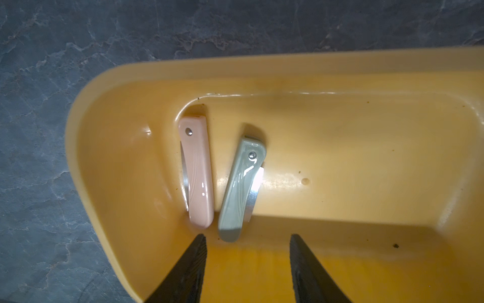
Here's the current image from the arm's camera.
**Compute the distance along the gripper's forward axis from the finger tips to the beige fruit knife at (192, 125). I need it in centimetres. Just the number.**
6

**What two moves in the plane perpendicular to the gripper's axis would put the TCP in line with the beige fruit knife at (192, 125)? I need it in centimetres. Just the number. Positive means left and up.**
[+4, +4]

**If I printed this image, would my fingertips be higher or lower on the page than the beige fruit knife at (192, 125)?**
lower

